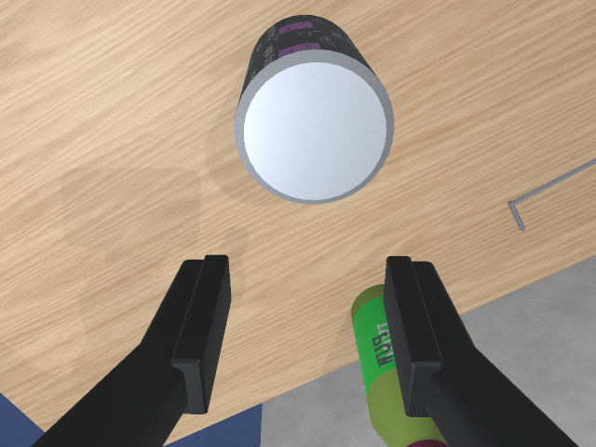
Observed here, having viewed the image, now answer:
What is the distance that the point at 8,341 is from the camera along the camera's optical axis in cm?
41.6

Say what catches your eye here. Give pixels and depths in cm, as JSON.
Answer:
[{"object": "bottle", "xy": [386, 377], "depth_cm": 32.2}, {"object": "can", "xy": [312, 114], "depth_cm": 21.6}, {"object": "hex key", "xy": [541, 189], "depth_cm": 36.6}]

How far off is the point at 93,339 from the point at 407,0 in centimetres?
32.7

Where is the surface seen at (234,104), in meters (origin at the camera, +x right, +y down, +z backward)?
(-0.040, -0.074, -0.337)

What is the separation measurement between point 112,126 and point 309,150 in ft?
0.564

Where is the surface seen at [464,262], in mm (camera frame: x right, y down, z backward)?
(121, 28, -394)

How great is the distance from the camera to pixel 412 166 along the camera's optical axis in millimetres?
359

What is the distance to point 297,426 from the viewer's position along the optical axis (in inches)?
32.47

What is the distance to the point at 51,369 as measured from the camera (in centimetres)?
43.0

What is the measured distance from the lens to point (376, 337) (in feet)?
1.163

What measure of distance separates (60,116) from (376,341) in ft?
0.803

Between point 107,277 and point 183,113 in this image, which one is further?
point 107,277

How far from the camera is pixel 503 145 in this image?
354 mm

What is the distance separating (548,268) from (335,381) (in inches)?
20.71

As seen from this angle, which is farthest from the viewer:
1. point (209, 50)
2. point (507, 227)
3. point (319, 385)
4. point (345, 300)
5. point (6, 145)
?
point (319, 385)

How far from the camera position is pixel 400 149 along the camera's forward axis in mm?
353

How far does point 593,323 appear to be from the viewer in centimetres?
70.3

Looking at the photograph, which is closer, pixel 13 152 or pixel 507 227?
pixel 13 152
